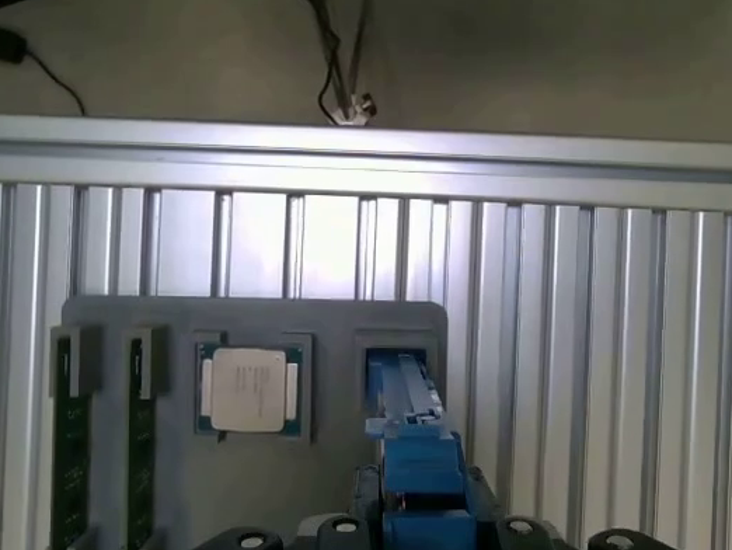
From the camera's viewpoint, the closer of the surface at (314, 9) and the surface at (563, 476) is the surface at (563, 476).
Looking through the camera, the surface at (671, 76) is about 1150 mm away.
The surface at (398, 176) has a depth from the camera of 303 mm.
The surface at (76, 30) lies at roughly 1158 mm from the camera.
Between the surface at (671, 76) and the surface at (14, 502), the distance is 1314 mm.
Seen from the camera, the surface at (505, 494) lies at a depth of 300 mm.
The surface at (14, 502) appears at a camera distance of 304 mm.
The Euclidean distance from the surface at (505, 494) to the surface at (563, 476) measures 33 mm.
